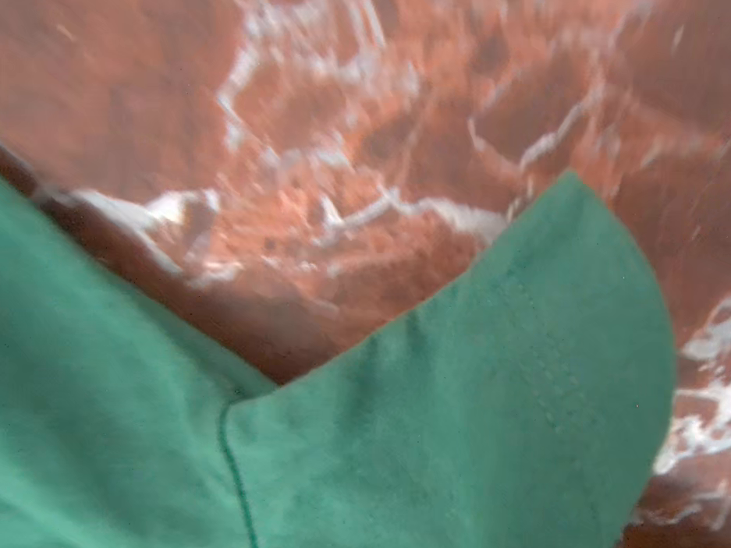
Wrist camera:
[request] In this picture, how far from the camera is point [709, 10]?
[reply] 0.098 meters
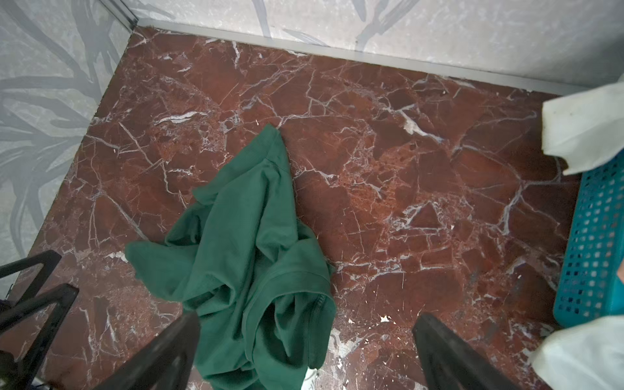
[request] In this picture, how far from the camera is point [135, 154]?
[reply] 0.463 meters
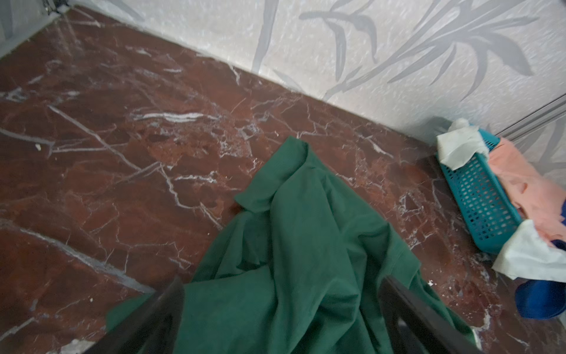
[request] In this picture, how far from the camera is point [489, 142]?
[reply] 0.598 meters
